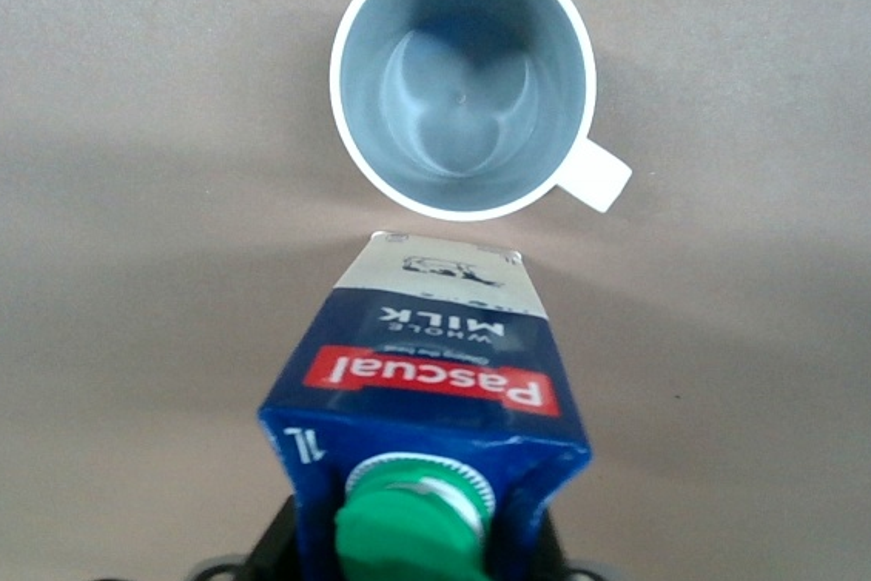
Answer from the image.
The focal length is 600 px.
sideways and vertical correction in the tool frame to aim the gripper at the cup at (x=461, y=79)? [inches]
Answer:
right: 0.5 and up: 6.4
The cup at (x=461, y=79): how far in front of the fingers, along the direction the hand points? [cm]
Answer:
11.7
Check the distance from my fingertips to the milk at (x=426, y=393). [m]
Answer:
0.061
